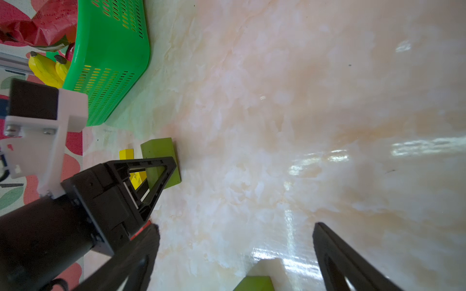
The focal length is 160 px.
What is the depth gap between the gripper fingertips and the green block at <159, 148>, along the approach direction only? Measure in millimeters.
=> 126 mm
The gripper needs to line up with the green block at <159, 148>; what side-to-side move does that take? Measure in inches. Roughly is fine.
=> Left by 4 in
